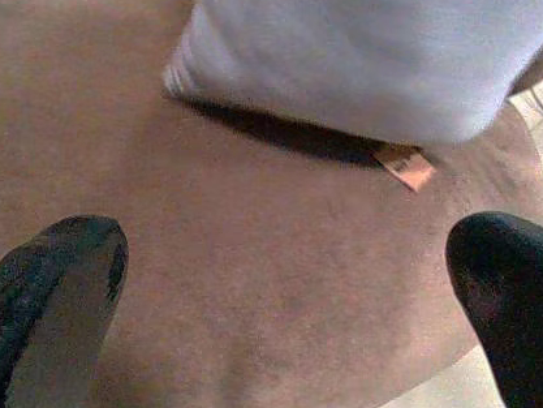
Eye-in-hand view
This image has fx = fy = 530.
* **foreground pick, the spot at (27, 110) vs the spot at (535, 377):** spot at (535, 377)
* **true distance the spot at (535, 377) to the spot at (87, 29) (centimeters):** 51.6
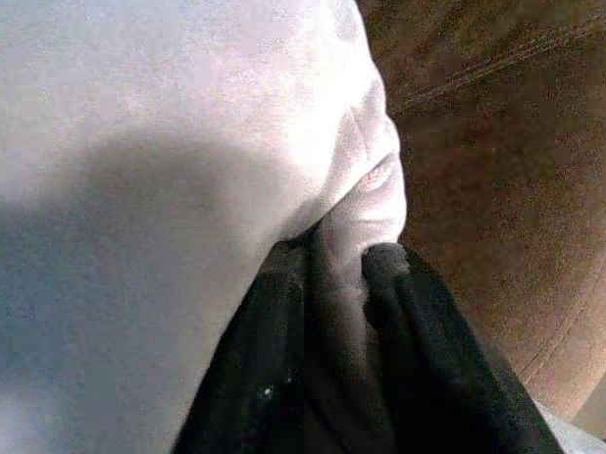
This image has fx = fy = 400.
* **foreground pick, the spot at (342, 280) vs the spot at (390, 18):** spot at (342, 280)
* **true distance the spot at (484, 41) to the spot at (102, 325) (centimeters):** 34.4
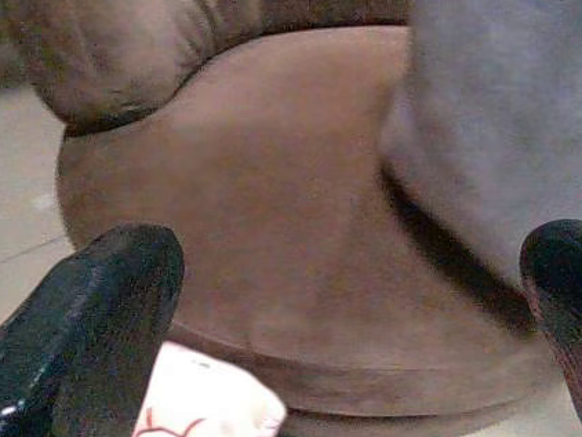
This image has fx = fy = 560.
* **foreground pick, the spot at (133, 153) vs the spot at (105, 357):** spot at (105, 357)
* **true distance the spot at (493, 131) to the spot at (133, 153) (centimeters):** 42.8
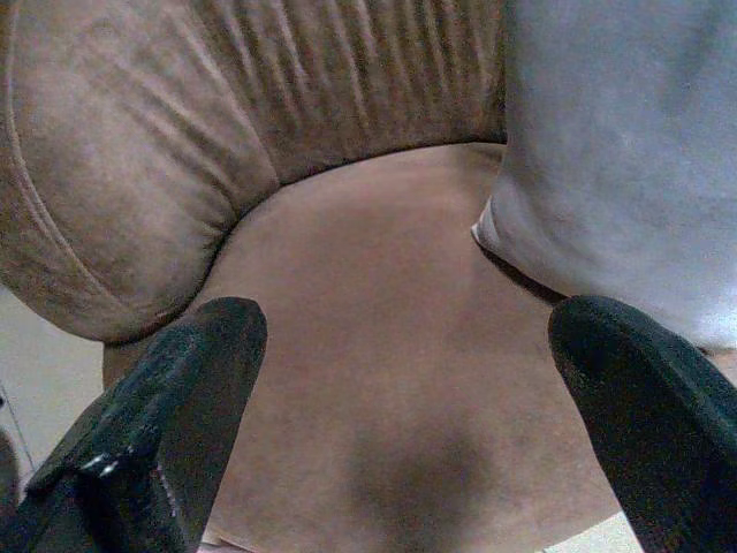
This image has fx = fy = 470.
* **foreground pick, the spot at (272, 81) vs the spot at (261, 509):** spot at (261, 509)
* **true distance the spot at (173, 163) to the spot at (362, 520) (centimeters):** 42.8
